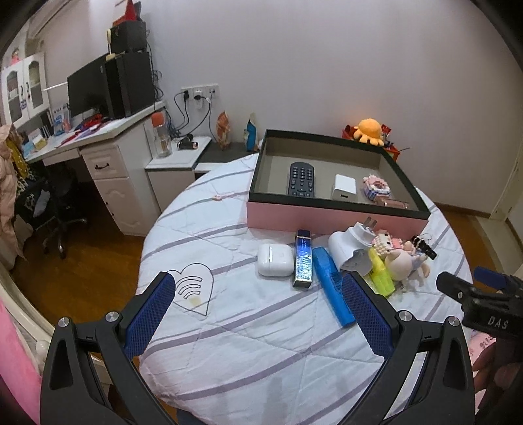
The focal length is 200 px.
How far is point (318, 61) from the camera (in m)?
0.845
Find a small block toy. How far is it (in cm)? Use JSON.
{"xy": [377, 188], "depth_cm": 31.0}
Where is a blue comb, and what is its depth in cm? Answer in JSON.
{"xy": [332, 286], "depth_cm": 20.0}
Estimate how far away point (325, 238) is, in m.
0.266
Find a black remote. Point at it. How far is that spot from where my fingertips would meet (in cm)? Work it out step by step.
Where the fingertips would meet: pixel (256, 267), depth ~ 13.1 cm
Black remote: pixel (301, 180), depth ~ 32.9 cm
Forward = object depth - fingertip depth = 32.9 - 13.1 = 19.8 cm
Right of the fingertips ~ 7.5 cm
Down from the fingertips ~ -9.3 cm
Straight-line distance = sqrt(forward**2 + right**2 + down**2) = sqrt(19.8**2 + 7.5**2 + (-9.3)**2) = 23.1 cm
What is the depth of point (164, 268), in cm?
22.4
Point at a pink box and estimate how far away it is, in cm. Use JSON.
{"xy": [333, 217], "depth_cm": 24.9}
